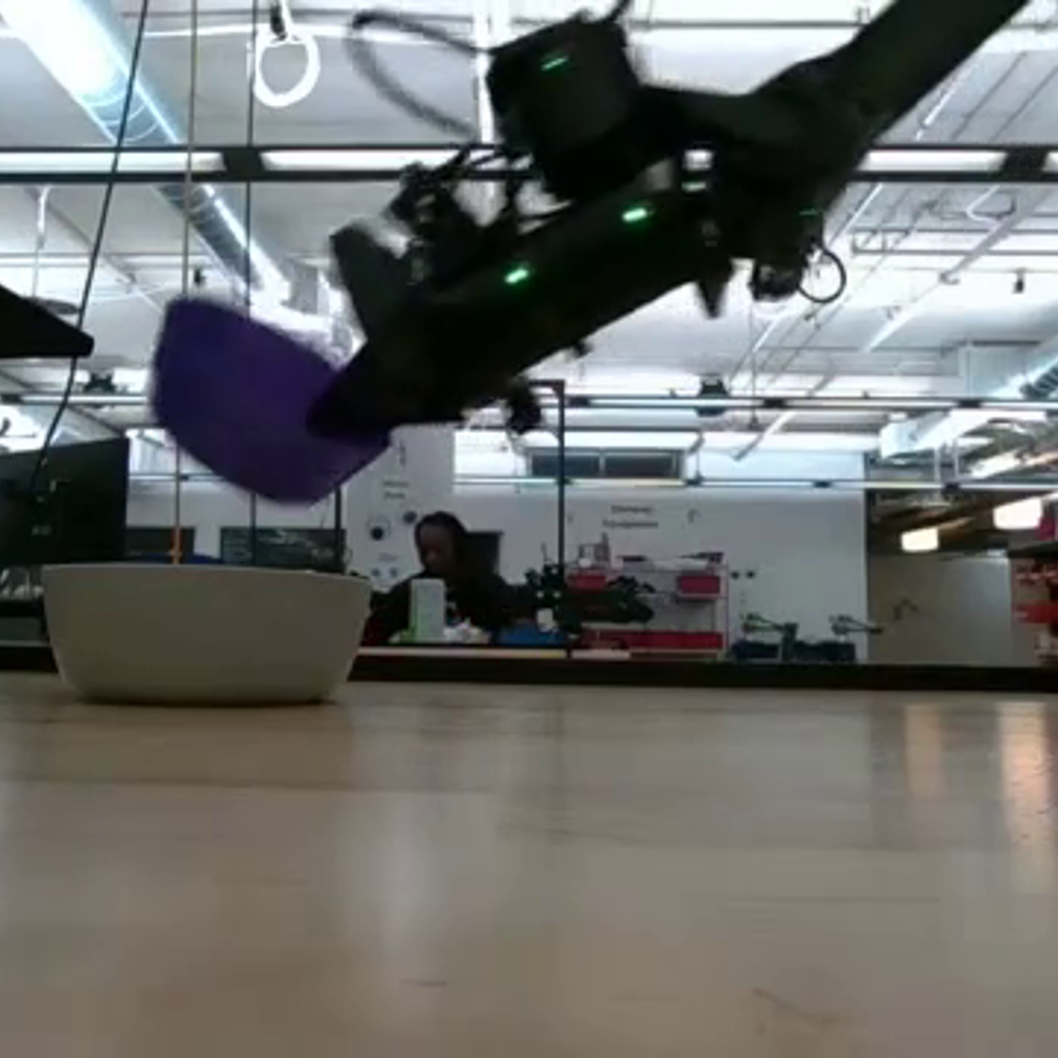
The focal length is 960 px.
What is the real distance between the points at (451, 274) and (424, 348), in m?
0.07
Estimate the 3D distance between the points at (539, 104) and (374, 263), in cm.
12.2
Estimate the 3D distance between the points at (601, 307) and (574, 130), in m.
0.08
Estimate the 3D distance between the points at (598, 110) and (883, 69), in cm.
12.4
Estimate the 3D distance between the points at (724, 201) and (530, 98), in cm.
10.2
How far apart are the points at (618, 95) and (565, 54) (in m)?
0.03
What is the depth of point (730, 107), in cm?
40.6
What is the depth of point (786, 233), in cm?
43.2
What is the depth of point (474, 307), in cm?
44.5
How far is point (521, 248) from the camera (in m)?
0.44
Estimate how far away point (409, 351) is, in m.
0.40
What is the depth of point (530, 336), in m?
0.45
